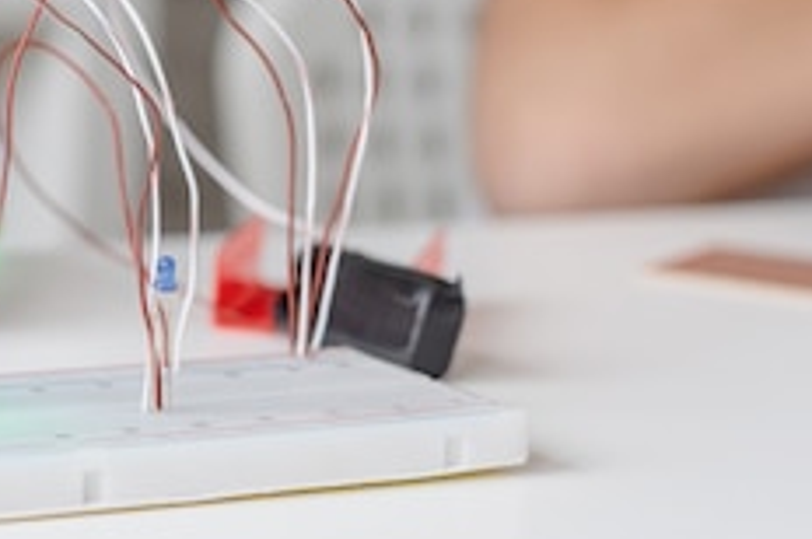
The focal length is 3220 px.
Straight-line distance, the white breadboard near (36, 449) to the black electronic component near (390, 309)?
4.4 in.

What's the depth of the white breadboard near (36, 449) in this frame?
20.9 in.

